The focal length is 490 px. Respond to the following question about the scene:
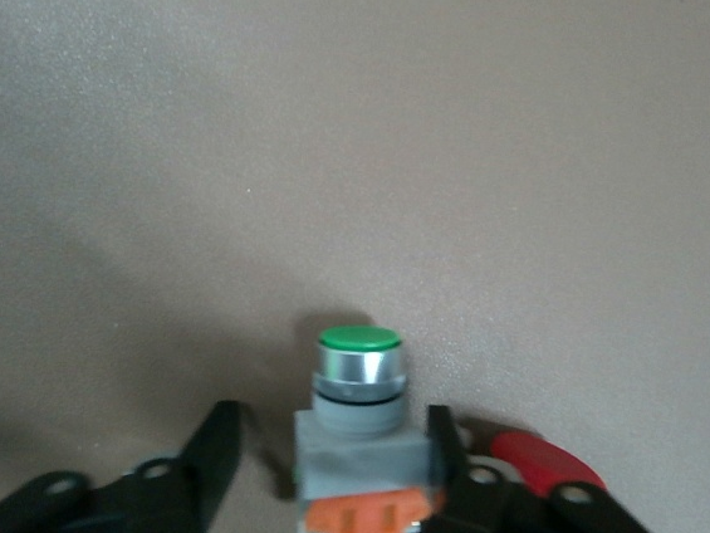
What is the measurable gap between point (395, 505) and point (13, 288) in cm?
12.1

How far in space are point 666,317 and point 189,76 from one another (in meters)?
0.19

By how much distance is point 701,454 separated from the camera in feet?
0.63

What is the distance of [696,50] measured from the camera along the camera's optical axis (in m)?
0.17

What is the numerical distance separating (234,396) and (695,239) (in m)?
0.18

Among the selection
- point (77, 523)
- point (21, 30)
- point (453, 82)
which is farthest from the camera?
point (453, 82)

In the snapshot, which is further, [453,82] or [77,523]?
[453,82]

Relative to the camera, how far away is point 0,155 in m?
0.13

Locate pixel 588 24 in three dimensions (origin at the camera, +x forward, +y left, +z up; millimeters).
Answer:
(165, -81, 84)

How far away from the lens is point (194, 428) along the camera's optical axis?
0.490 ft

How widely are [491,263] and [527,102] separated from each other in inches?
2.20

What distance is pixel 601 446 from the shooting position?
0.18 metres

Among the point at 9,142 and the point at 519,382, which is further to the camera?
the point at 519,382

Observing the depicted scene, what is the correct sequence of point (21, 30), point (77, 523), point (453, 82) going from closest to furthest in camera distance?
1. point (77, 523)
2. point (21, 30)
3. point (453, 82)

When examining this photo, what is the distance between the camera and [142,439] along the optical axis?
147 millimetres

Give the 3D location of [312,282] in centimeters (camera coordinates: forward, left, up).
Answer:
(15.3, 1.3, -0.5)

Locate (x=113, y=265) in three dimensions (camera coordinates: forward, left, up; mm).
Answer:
(141, 69, 0)

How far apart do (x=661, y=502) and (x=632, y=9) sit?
0.19 m

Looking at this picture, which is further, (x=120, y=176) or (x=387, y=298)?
(x=387, y=298)

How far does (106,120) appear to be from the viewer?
137 millimetres

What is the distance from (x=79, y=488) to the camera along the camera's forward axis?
0.11 m

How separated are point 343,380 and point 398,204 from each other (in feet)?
0.19

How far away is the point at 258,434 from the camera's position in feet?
0.50
